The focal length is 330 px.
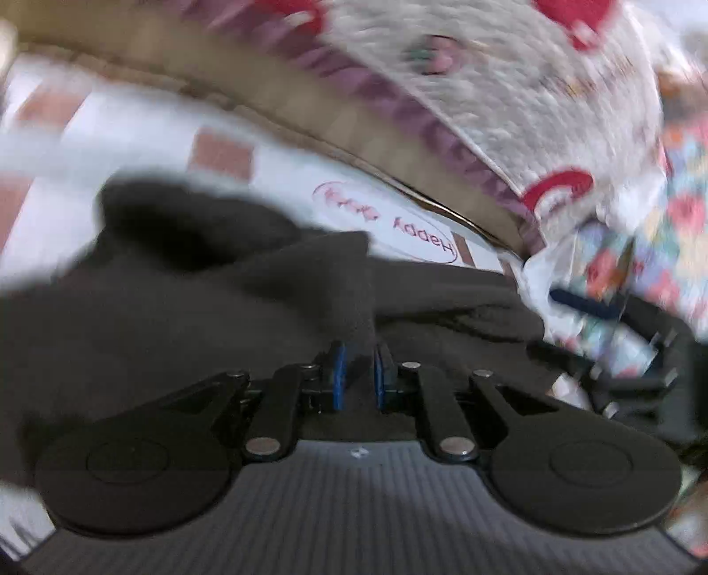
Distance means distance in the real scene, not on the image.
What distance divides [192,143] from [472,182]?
1.386ft

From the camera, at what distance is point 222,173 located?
31.3 cm

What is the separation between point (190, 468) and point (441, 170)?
508 mm

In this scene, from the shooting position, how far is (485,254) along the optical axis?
0.56 m

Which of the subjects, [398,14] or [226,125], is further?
[226,125]

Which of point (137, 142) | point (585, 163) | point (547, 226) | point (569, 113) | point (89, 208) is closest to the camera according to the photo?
point (89, 208)

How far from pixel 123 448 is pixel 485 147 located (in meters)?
0.53

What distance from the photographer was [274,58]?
298 millimetres

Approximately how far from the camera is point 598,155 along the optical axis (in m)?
0.49

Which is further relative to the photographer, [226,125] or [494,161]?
[494,161]

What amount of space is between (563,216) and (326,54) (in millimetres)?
538

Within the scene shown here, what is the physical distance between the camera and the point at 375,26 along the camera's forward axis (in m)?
0.29

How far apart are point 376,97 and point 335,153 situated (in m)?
0.10

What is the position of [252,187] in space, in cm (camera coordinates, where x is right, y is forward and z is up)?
(-11.0, 32.4, 9.0)

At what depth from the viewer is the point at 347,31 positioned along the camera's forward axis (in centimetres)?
29.4

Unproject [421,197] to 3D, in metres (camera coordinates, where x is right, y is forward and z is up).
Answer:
(0.104, 0.521, 0.125)

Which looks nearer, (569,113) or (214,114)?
(214,114)

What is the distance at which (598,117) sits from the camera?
0.42 metres

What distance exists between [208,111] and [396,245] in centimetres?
29.4

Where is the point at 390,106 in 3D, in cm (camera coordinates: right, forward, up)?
(4.2, 38.4, 21.5)

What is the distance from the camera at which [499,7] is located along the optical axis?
0.28 meters

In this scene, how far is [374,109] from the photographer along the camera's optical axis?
0.39 meters

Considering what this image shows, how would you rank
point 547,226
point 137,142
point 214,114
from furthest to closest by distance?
point 547,226
point 214,114
point 137,142
